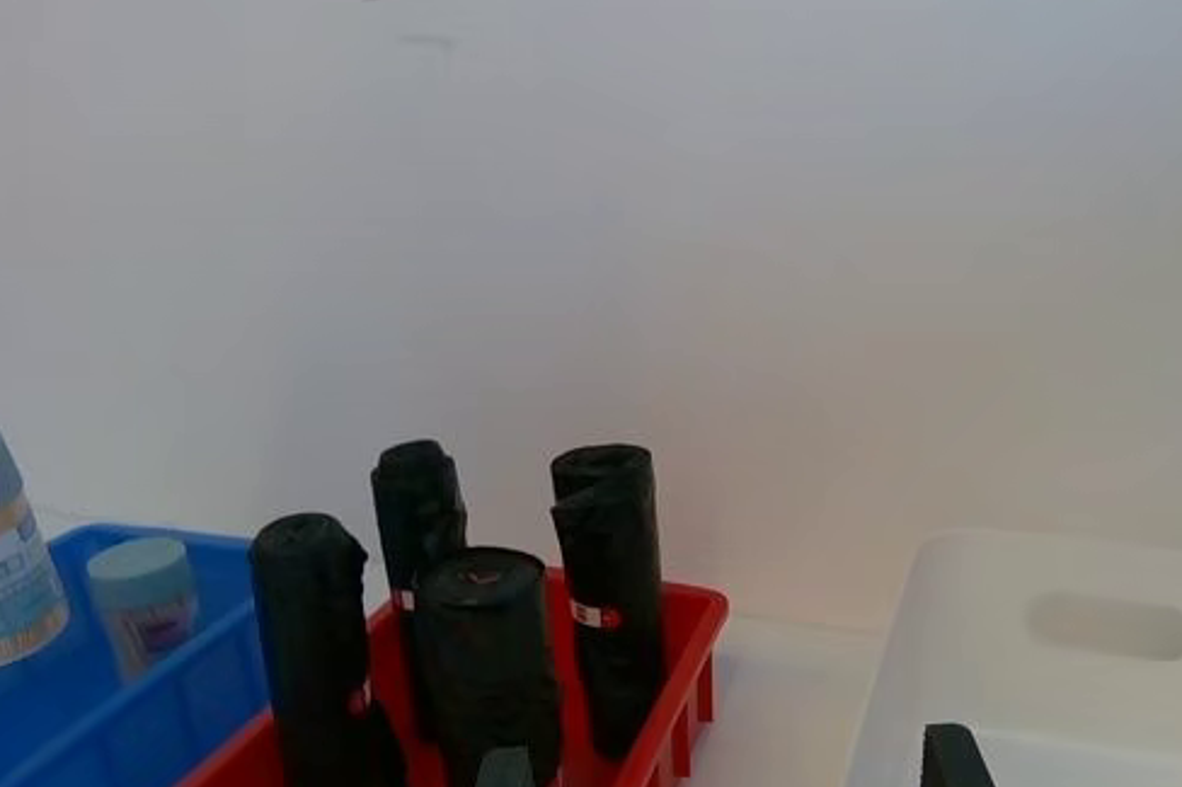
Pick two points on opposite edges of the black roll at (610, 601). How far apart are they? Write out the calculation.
Real size ~ 4.2 cm
Endpoints: (572, 605), (659, 598)
Size in pixels = sqrt((659 - 572)**2 + (605 - 598)**2) = 87 px
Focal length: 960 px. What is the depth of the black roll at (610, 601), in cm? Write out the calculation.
Depth = focal length * real size / size in pixels = 960 * 4.2 / 87 = 46.3 cm
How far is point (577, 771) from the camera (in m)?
0.483
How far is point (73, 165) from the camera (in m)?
0.644
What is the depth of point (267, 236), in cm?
62.3
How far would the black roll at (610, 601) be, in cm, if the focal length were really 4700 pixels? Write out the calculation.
Depth = focal length * real size / size in pixels = 4700 * 4.2 / 87 = 226.9 cm
